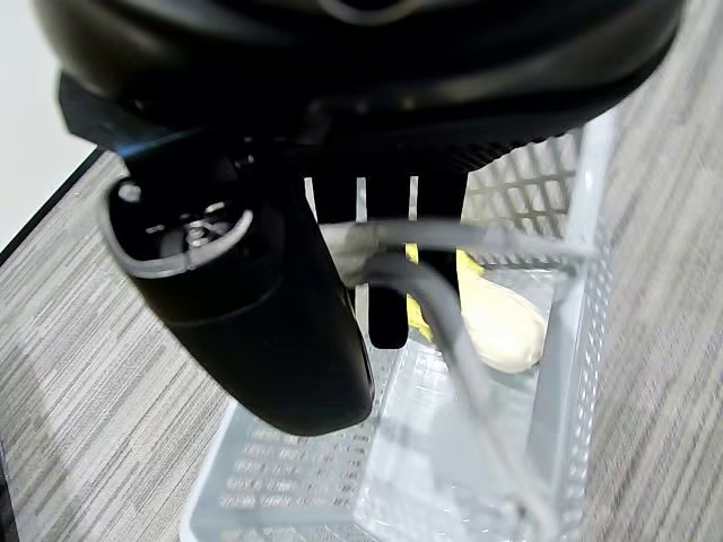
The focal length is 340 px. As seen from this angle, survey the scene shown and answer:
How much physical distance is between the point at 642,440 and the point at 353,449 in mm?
442

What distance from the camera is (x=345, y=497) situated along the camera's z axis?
0.315 meters

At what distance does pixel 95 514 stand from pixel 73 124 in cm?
119.4

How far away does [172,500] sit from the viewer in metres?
0.786

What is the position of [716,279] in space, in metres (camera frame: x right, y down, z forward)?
(0.561, -0.002, 0.531)

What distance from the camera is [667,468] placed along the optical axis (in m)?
0.460

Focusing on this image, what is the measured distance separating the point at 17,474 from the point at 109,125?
5.268ft

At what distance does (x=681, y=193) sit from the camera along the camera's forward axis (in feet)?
2.024

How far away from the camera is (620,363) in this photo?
1.768 ft

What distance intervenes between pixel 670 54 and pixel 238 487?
116.3cm

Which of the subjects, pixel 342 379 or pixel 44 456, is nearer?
pixel 342 379

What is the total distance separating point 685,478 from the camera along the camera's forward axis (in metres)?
0.446

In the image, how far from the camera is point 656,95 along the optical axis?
0.732 m

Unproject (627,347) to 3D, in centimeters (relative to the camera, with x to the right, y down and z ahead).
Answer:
(42.6, 10.6, 54.4)

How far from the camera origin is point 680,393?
490mm

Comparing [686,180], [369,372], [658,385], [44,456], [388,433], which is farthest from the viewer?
[44,456]

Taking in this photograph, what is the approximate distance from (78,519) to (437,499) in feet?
3.515

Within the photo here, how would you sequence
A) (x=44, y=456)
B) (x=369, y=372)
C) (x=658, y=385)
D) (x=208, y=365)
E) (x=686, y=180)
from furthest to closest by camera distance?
(x=44, y=456)
(x=686, y=180)
(x=658, y=385)
(x=369, y=372)
(x=208, y=365)

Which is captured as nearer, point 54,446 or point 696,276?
point 696,276

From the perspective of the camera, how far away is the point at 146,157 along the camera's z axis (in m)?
0.056

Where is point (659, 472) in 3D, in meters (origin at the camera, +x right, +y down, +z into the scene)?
(0.409, 0.263, 0.461)

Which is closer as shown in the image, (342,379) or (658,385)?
(342,379)

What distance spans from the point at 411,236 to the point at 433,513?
1.034 ft
